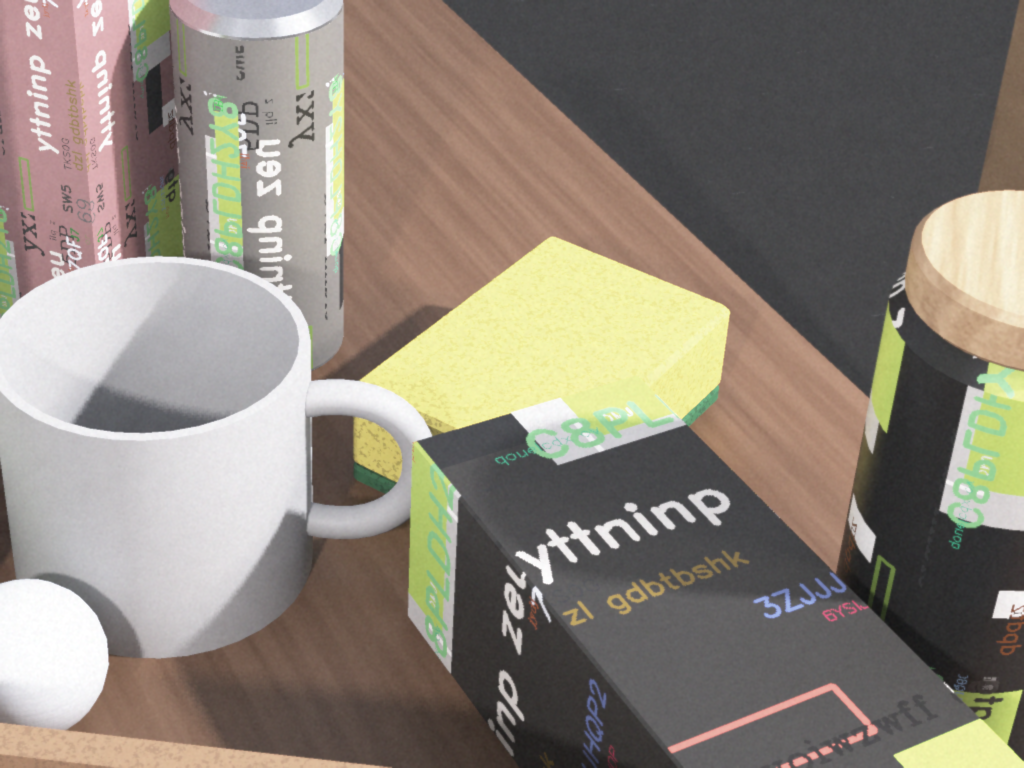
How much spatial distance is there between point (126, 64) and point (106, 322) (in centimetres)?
8.3

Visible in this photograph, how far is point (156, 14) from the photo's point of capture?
62.3 cm

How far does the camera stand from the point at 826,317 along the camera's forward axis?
7.911ft

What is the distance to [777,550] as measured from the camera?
51.3cm

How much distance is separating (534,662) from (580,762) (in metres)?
0.028

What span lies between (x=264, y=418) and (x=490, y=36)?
8.190 feet

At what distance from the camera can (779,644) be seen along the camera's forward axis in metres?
0.485

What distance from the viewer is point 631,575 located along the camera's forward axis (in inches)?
19.80

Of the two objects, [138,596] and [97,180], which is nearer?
[138,596]

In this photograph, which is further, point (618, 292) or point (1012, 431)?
point (618, 292)

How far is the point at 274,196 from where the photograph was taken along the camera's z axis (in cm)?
62.4

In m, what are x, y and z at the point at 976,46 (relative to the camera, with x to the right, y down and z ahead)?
(0.705, -0.513, 3.027)

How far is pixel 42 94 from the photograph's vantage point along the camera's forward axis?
60.1 centimetres

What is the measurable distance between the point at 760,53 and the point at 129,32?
2.442m

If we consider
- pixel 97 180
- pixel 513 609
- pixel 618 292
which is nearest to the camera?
pixel 513 609

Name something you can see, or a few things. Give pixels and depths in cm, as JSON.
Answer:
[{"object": "mug", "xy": [183, 497], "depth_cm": 53.1}]

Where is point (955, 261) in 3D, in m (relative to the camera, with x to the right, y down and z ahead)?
(0.105, -0.029, 0.472)

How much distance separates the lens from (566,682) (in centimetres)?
49.4
